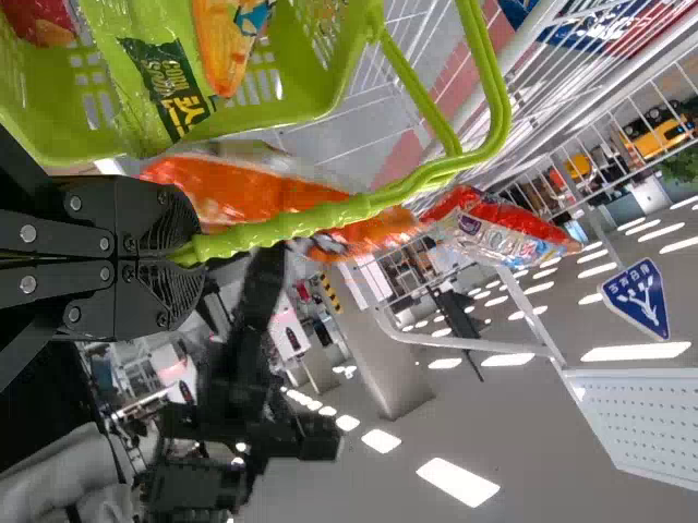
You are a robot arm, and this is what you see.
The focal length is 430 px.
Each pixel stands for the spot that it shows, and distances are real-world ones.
Prompt: Between the spot at pixel (x=201, y=169) and the spot at pixel (x=216, y=159), how far is it? Reply in plain English.
Response: The segment joining the spot at pixel (x=216, y=159) and the spot at pixel (x=201, y=169) has a length of 9mm.

Prompt: Could you check which is nearer to the camera, the spot at pixel (x=275, y=89) or the spot at pixel (x=216, y=159)? Reply in plain English.
Response: Of the spot at pixel (x=275, y=89) and the spot at pixel (x=216, y=159), the shallower in depth is the spot at pixel (x=216, y=159).

Prompt: I'd like the distance from the camera to the spot at pixel (x=201, y=169). Reply in plain English.
Response: From where the picture was taken, the spot at pixel (x=201, y=169) is about 208mm away.

